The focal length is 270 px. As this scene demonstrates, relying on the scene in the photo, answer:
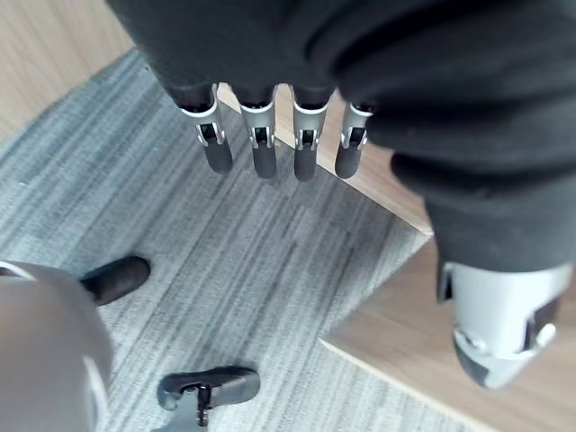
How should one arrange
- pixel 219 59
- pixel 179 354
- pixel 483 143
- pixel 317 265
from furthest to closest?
pixel 317 265 → pixel 179 354 → pixel 219 59 → pixel 483 143

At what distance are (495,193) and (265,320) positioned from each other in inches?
23.39

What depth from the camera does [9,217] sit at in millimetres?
480

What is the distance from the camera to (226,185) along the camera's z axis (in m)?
0.616

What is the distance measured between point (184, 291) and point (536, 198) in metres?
0.588

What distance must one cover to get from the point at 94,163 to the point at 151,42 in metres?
0.605

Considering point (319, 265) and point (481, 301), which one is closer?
point (481, 301)

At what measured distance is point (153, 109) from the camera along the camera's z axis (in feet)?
1.947

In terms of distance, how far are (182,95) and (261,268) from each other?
1.724 feet

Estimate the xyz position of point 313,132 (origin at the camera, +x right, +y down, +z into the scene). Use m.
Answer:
(0.010, -0.051, 0.152)

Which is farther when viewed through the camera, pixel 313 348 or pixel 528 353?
pixel 313 348

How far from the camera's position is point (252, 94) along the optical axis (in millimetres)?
115

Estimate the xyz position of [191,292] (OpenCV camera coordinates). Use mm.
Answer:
(-213, 139, 555)

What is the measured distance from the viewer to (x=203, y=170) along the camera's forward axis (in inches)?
23.84

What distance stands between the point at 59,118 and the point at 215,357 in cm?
56.2

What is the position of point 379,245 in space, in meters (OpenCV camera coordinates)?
(0.221, 0.057, 0.720)

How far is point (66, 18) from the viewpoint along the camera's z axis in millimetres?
401

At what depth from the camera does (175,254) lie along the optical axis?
0.558 meters

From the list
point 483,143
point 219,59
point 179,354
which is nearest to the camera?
point 483,143

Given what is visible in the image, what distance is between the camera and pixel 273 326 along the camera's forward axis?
593 mm

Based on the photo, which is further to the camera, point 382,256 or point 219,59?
point 382,256

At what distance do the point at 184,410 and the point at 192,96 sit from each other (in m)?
0.541

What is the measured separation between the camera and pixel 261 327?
585mm
